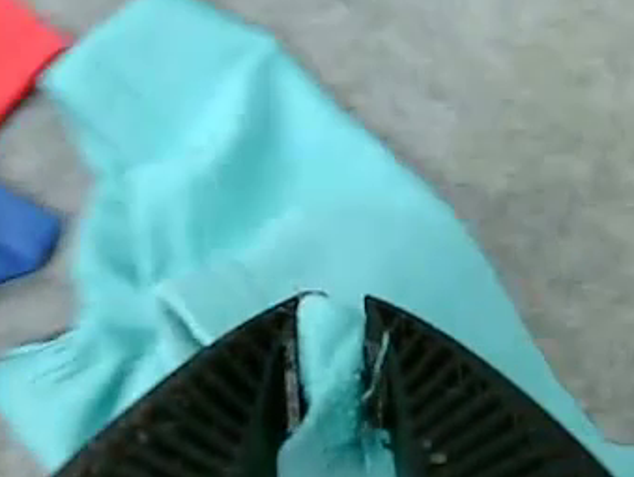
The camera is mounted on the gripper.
please estimate depth for the teal shirt seen at 229,154
I need it in meters.
Answer:
0.288 meters
depth from camera for point 19,283
I need it in meters.
Answer:
0.297 meters
How far from the camera would you say point 103,466 is? I need it in meters.
Answer:
0.096 meters
how far point 165,105 from the teal shirt seen at 229,154
I need it in meters.
Answer:
0.030 meters
